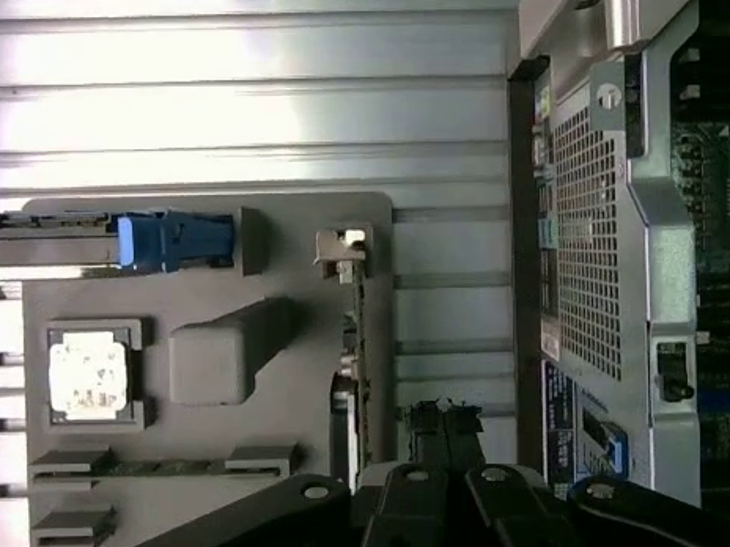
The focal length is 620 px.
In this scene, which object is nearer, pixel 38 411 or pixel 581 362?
pixel 581 362

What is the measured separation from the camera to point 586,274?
10.49 inches

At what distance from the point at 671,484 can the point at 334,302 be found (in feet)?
0.71

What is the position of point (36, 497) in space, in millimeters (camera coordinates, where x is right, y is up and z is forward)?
(-194, -133, 386)

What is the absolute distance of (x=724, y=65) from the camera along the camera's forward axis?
0.33 meters

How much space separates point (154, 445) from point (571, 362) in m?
0.25

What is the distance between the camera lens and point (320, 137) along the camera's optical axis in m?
0.37

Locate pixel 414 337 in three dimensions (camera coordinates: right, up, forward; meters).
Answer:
(0.030, -0.038, 0.377)

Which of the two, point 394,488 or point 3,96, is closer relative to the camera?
point 394,488

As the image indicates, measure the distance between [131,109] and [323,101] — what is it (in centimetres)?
11.6

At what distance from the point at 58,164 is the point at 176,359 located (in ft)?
0.69

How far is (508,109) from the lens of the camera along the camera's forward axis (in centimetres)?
35.0

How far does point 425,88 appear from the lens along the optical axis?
1.202 ft

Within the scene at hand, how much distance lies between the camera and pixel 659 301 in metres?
0.20

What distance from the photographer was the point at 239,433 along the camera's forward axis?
0.38 meters

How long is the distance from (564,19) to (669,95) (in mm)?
66

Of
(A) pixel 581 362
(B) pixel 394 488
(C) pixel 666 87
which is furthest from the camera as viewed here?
(A) pixel 581 362

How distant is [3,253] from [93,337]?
147 mm

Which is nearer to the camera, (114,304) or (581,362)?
(581,362)

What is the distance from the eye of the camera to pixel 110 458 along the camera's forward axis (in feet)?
1.25

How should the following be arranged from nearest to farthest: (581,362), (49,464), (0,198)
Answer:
(581,362)
(49,464)
(0,198)

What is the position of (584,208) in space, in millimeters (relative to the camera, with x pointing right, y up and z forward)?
(96, 29, 264)

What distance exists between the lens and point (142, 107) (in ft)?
1.24
